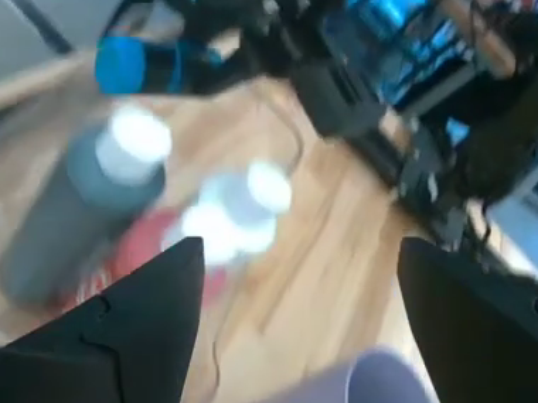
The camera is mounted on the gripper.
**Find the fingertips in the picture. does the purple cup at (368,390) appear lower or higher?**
lower

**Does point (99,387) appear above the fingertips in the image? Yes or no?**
no

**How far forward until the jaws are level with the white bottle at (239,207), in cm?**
11.2 cm

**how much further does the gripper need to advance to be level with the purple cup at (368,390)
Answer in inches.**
5.1 in

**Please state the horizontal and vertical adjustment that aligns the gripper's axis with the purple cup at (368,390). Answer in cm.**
5.3 cm to the right and 17.7 cm down

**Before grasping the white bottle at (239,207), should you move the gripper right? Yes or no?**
no

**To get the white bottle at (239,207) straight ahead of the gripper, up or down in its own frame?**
down

